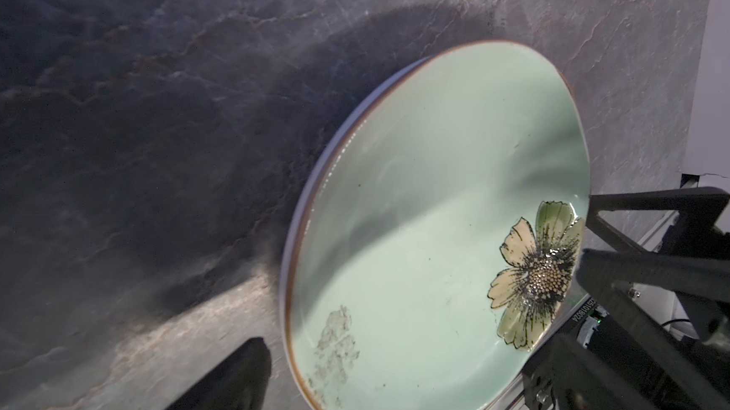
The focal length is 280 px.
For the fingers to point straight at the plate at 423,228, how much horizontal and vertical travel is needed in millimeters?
Move 12 mm to the right and 8 mm up.
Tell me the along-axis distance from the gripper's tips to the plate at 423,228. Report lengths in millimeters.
About 60 mm, forward only.
